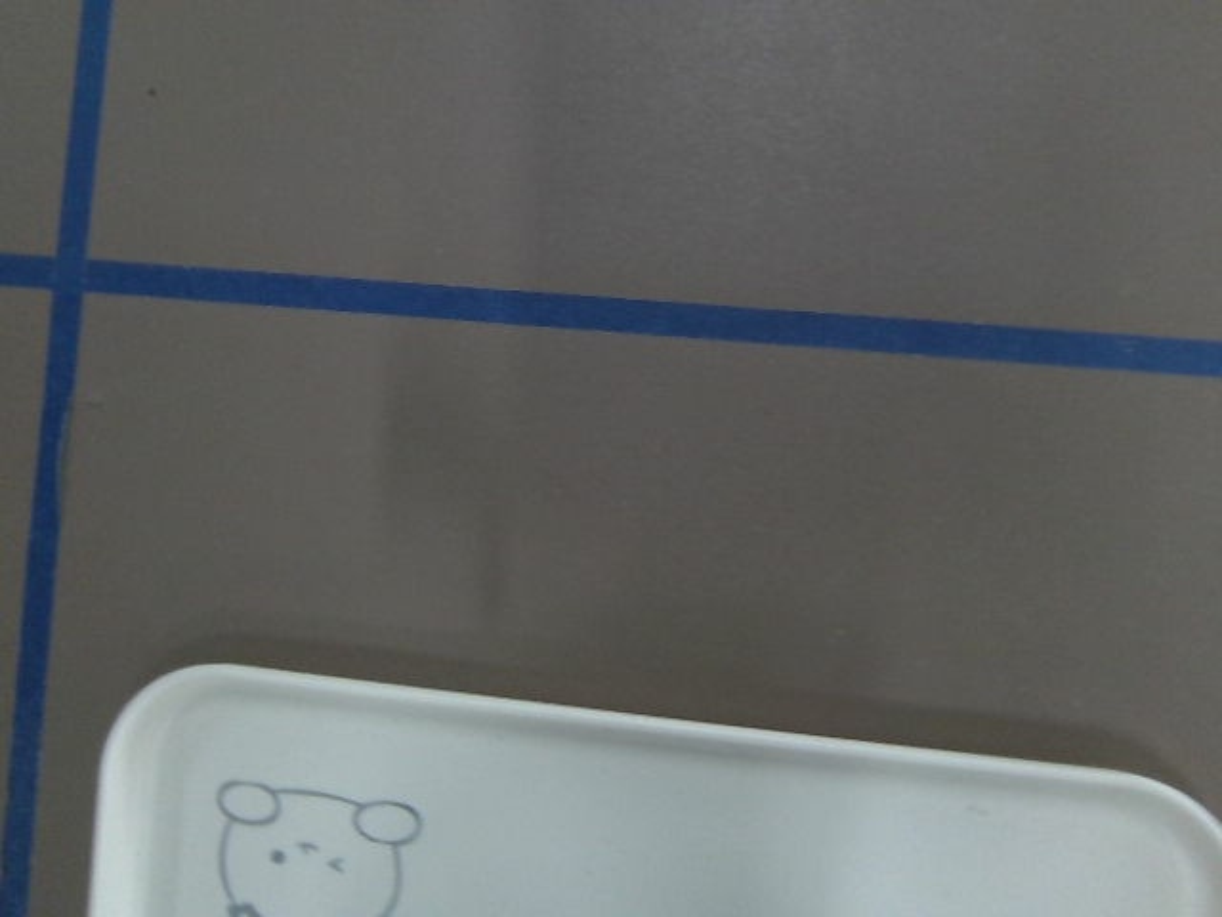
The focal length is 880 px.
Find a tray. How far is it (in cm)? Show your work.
Pixel: (264, 793)
Edges: (100, 790), (1177, 790)
Apparent size = 1177 - 100 = 1077 px
Actual size ~ 29.7 cm
Depth = focal length * actual size / apparent size = 880 * 29.7 / 1077 = 24.3 cm
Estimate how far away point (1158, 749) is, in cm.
24.1
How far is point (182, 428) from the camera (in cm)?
26.7
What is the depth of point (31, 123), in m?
0.27
